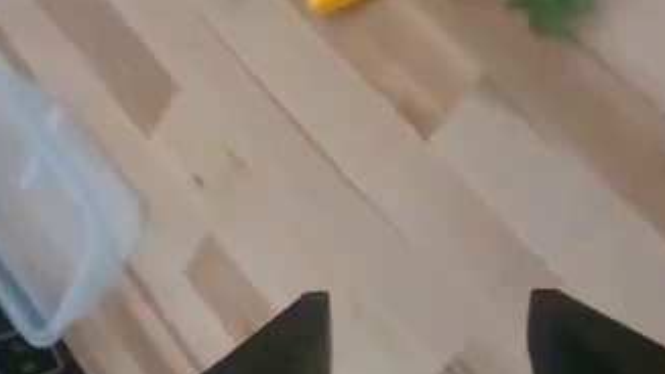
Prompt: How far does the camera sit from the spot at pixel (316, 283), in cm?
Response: Estimated at 36.0 cm.

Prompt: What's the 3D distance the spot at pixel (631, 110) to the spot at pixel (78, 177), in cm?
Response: Straight line: 36.5 cm.

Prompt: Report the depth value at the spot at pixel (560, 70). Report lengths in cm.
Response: I'd estimate 27.4 cm.

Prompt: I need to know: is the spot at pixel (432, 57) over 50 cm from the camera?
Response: no

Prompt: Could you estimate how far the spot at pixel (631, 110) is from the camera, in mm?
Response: I'd estimate 259 mm.

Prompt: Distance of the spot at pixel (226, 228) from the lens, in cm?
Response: The depth is 39.4 cm.

